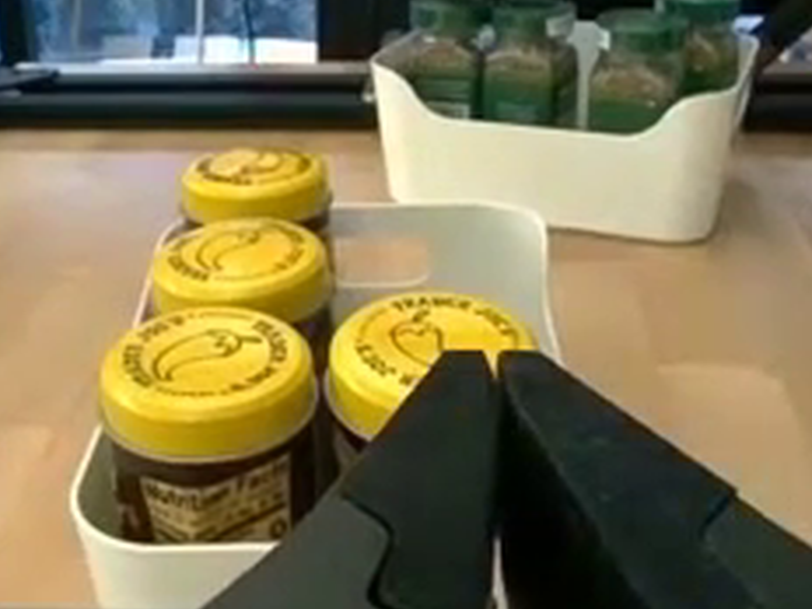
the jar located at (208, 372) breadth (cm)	5
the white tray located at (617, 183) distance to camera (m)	0.58
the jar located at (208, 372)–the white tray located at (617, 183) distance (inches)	14
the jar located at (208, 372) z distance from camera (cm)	26
